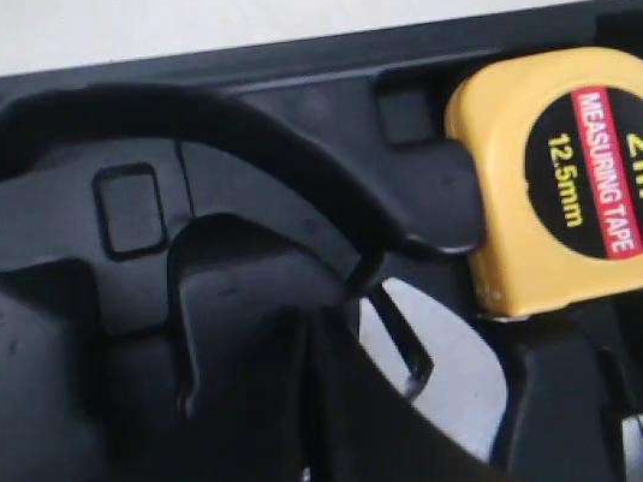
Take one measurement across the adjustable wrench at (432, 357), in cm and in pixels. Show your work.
Real span ≈ 3.5 cm
Opposite edges: (367, 299), (502, 420)
Span in the image = √((502 − 367)² + (420 − 299)²) = 181 px
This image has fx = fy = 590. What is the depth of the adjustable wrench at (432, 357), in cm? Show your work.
Depth = focal length × real span ÷ span in the image = 590 × 3.5 ÷ 181 = 11.4 cm
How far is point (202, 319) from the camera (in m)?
0.113
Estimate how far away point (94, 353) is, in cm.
11.6
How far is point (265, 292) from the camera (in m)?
0.116
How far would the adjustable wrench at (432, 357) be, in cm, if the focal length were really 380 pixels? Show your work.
Depth = focal length × real span ÷ span in the image = 380 × 3.5 ÷ 181 = 7.3 cm
